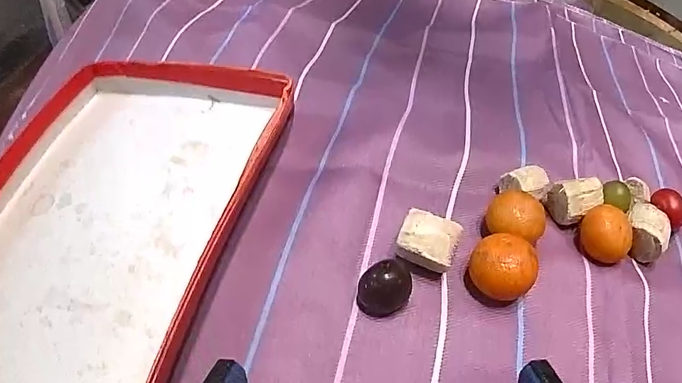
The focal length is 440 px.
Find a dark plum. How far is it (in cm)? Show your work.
Pixel: (383, 288)
Edges: (384, 259), (384, 317)
Size in pixels = 317 − 259 = 58 px
Actual size ≈ 2.9 cm
Distance = focal length × actual size ÷ size in pixels = 440 × 2.9 ÷ 58 = 22.0 cm
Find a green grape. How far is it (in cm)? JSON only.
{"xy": [616, 195], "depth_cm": 25.6}
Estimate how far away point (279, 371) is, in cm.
19.4
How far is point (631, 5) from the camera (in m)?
0.665
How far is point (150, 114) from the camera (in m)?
0.293
